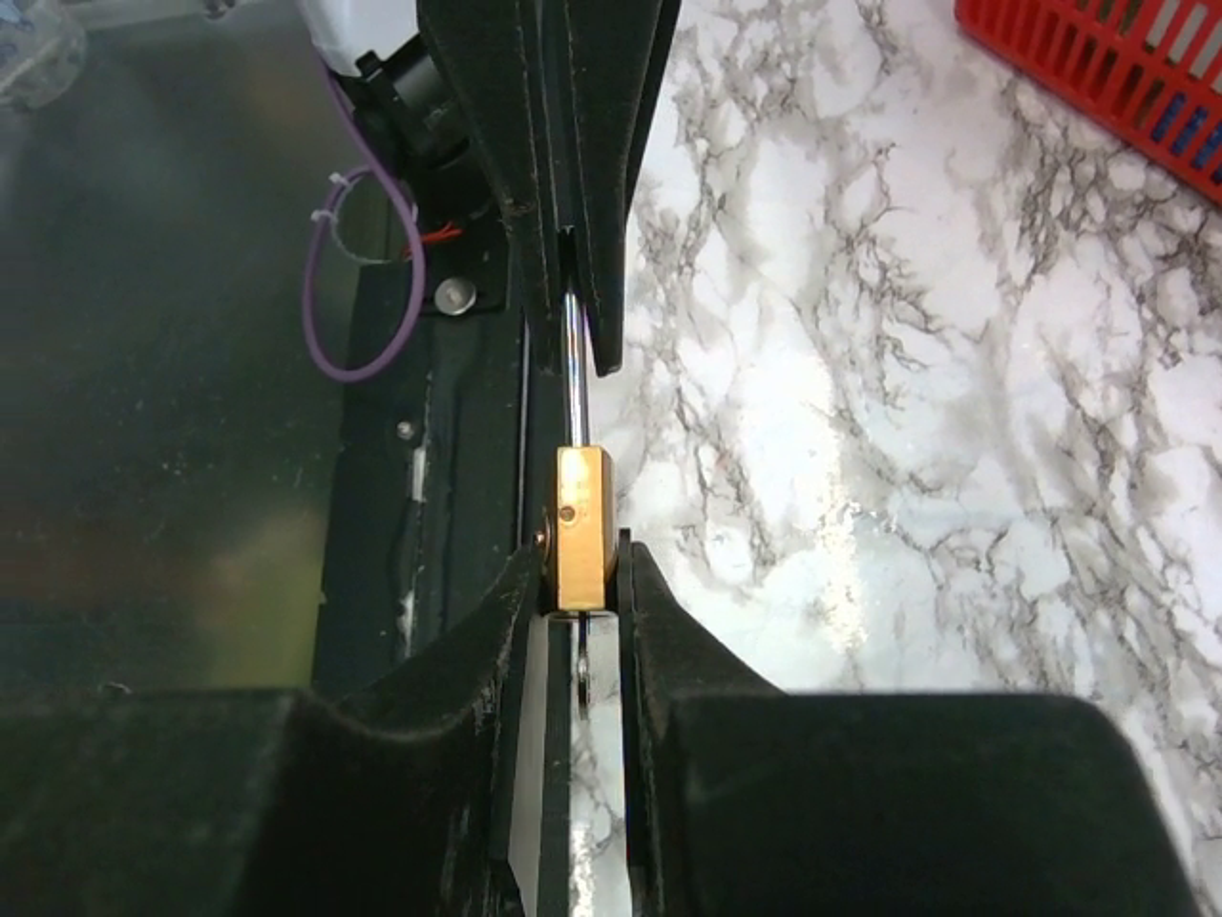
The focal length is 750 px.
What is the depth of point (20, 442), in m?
0.552
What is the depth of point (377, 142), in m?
0.452
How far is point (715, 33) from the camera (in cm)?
57.4
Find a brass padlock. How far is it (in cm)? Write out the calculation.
Pixel: (583, 518)
Edge pixels: (583, 446), (583, 612)
Size in the image = 612 - 446 = 166 px
Actual size ~ 2.8 cm
Depth = focal length * actual size / size in the image = 750 * 2.8 / 166 = 12.7 cm
